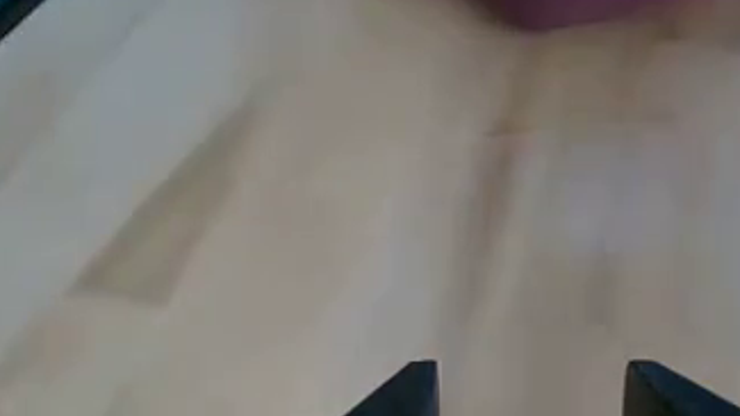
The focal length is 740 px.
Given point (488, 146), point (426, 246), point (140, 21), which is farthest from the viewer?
point (140, 21)

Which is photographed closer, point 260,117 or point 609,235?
point 609,235

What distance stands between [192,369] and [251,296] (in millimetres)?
29

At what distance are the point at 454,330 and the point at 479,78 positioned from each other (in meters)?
0.123

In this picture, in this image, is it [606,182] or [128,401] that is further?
[606,182]

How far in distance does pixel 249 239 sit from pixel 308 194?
1.04 inches

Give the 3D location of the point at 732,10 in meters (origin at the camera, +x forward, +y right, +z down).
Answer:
(0.316, 0.162, -0.089)

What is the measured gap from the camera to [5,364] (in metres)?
0.224

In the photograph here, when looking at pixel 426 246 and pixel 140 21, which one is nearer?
pixel 426 246

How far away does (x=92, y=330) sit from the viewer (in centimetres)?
22.9

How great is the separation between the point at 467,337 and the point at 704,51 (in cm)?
17.5

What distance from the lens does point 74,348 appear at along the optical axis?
22.5 cm

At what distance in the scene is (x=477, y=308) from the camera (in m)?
0.218

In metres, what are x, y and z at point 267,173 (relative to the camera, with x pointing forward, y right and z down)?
(0.270, -0.035, -0.012)

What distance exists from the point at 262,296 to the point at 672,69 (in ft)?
0.611

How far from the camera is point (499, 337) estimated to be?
0.688 feet

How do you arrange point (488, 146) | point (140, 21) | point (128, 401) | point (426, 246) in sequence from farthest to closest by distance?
1. point (140, 21)
2. point (488, 146)
3. point (426, 246)
4. point (128, 401)

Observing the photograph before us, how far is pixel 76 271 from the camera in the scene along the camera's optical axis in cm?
24.6

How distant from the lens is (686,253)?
8.80 inches

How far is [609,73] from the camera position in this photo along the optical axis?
0.292 meters

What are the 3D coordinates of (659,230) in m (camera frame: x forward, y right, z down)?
(0.232, 0.095, 0.007)

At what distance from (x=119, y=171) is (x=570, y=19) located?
7.41 inches

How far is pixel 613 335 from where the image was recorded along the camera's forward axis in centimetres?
20.6
